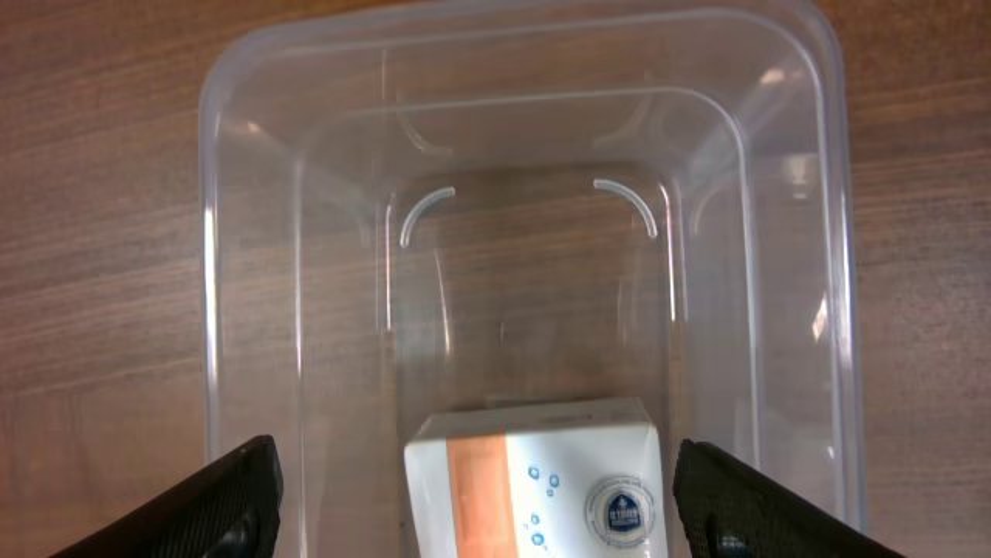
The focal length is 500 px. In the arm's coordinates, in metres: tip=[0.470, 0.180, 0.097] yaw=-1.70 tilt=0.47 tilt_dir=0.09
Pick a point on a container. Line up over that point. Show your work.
Container: pixel (528, 183)
Where the gripper would land: (520, 373)
Error right in the image ≈ 0.003 m
Error up in the image ≈ 0.076 m
Image right, in the arm's axes = (cos(yaw), sin(yaw)) = (cos(-1.70), sin(-1.70)) = (-0.129, -0.992)
Image up, in the arm's axes = (-sin(yaw), cos(yaw)) = (0.992, -0.129)
Move = error right × image right + error up × image up = 0.003 × (-0.129, -0.992) + 0.076 × (0.992, -0.129) = (0.075, -0.013) m
Goal = tip + move = (0.470, 0.180) + (0.075, -0.013) = (0.545, 0.167) m
Distance to move = √(0.075² + (-0.013)²) = 0.076 m
Lined up before moving (within 0.02 m)? 0.076 ≥ 0.02, so no
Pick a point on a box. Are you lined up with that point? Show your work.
Box: pixel (534, 478)
Where the gripper would land: (520, 373)
Error right in the image ≈ 0.007 m
Error up in the image ≈ -0.023 m
Image right, in the arm's axes = (cos(yaw), sin(yaw)) = (cos(-1.70), sin(-1.70)) = (-0.129, -0.992)
Image up, in the arm's axes = (-sin(yaw), cos(yaw)) = (0.992, -0.129)
Move = error right × image right + error up × image up = 0.007 × (-0.129, -0.992) + (-0.023) × (0.992, -0.129) = (-0.024, -0.004) m
Goal = tip + move = (0.470, 0.180) + (-0.024, -0.004) = (0.446, 0.176) m
Distance to move = √((-0.024)² + (-0.004)²) = 0.024 m
Lined up (within 0.02 m)? 0.024 ≥ 0.02, so no
